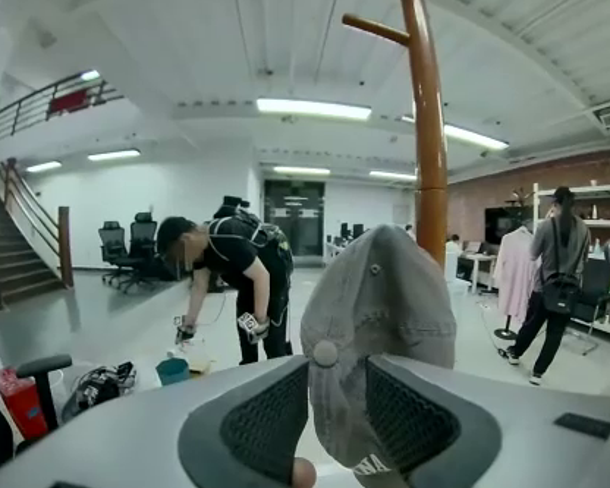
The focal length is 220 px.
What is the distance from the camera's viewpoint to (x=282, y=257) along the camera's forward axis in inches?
51.90

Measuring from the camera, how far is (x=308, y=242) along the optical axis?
5.152 m

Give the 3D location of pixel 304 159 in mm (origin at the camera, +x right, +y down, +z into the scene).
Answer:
(-42, -1800, 4545)

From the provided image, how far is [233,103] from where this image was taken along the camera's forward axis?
268.3 cm

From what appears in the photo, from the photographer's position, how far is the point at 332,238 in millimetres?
4963

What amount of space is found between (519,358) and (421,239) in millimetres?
2442

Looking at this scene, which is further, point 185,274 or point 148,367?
point 185,274

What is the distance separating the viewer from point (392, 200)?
4.850 meters

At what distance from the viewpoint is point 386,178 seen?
15.616ft

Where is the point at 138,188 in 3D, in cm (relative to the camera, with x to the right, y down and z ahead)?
(-312.3, -103.4, 369.3)

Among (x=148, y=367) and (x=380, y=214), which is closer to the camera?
(x=148, y=367)

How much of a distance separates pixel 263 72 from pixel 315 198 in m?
3.177

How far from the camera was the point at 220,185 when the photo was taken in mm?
3862

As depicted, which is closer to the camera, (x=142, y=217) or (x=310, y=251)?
(x=142, y=217)

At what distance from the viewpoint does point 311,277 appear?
4.572 m

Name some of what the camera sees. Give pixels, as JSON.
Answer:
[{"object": "cap", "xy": [381, 317]}]

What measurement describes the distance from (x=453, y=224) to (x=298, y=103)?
159.10 inches

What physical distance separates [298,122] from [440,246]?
3.512 metres
